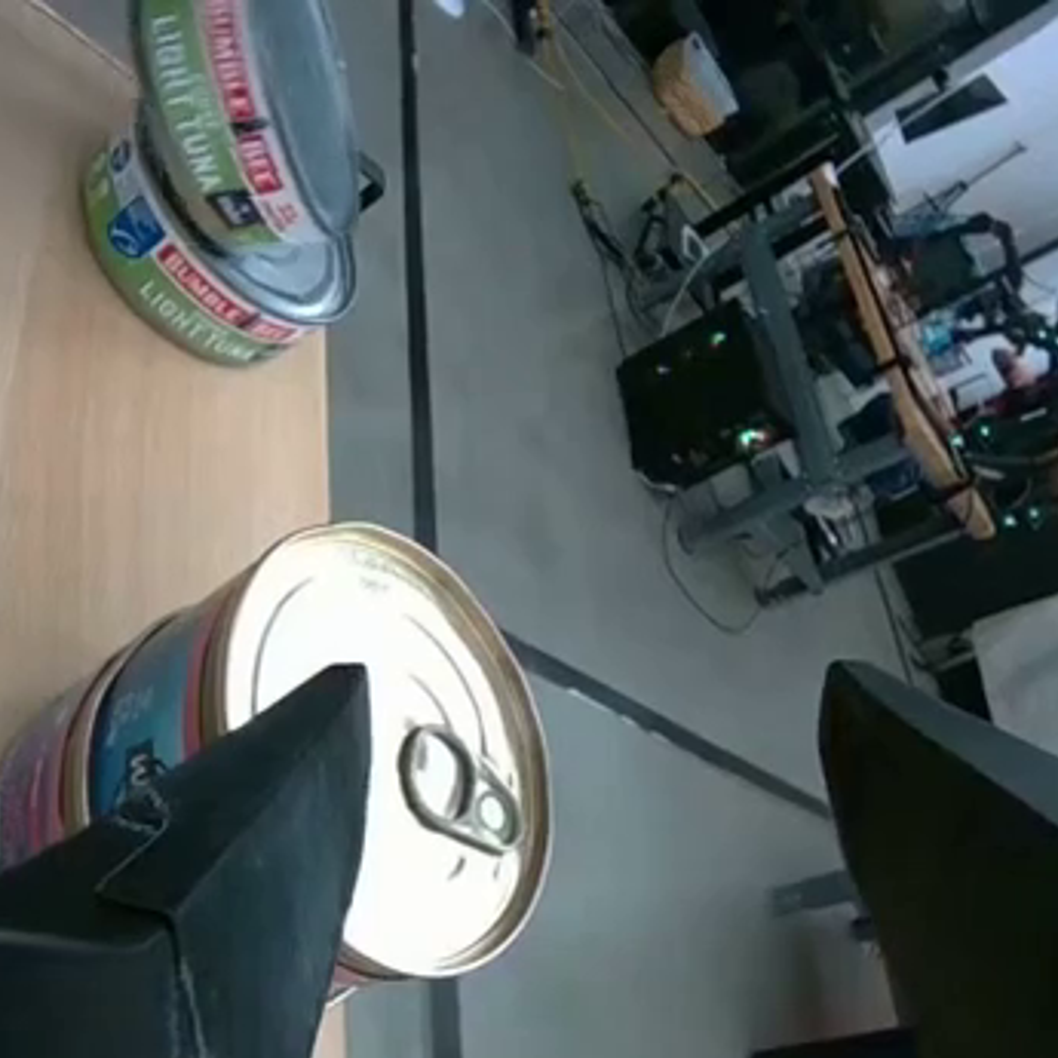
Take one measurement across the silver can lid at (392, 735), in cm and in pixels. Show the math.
Physical size ≈ 8.5 cm
Edge pixels: (295, 538), (499, 951)
Apparent size = √((499 - 295)² + (951 - 538)²) = 461 px
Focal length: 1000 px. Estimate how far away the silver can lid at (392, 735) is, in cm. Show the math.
Distance from the camera = focal length · physical size / apparent size = 1000 · 8.5 / 461 = 18.4 cm
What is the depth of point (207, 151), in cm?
26.1
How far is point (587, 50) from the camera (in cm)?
455.6
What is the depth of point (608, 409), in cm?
319.6
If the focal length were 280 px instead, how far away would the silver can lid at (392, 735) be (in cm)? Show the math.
Distance from the camera = focal length · physical size / apparent size = 280 · 8.5 / 461 = 5.2 cm
